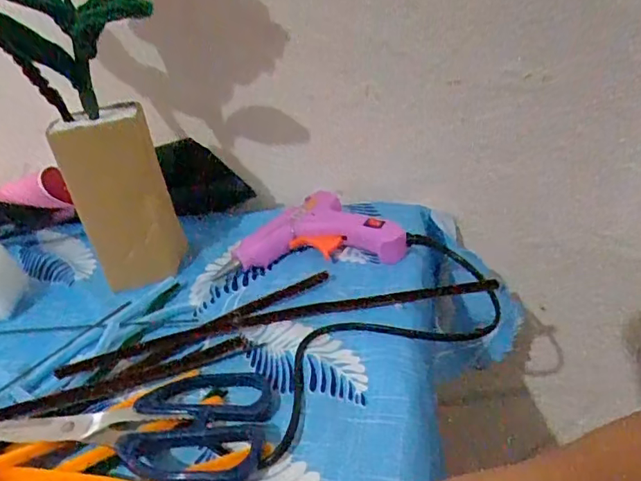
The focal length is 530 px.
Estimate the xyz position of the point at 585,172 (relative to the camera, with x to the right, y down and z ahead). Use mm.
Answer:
(223, -58, 451)

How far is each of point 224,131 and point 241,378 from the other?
26.9 centimetres

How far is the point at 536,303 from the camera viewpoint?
0.532m

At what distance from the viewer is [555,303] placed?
52.6 cm

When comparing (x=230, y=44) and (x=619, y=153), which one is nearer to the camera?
(x=619, y=153)

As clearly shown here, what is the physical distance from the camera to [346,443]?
266 mm

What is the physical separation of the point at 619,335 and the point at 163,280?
434 mm

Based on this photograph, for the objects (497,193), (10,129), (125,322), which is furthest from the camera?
(10,129)

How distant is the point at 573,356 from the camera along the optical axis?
0.550 meters

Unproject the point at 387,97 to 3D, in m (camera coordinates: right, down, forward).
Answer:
(0.057, -0.123, 0.455)

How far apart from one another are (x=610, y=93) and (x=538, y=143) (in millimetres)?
61

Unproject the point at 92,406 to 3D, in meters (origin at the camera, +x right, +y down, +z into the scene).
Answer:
(-0.134, 0.097, 0.309)

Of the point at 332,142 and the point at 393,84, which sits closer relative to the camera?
the point at 393,84

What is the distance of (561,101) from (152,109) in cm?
36.3

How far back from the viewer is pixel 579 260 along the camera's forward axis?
0.501m

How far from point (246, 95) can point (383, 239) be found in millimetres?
193

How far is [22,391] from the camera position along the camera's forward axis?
0.329m

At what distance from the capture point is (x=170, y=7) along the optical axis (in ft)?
1.660

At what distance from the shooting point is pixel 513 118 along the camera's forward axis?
42.7 cm

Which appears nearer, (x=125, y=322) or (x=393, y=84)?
(x=125, y=322)

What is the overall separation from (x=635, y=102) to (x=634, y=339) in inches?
9.51

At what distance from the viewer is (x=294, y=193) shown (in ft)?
1.741

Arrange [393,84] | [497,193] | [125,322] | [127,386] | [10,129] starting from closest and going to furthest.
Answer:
[127,386], [125,322], [393,84], [497,193], [10,129]
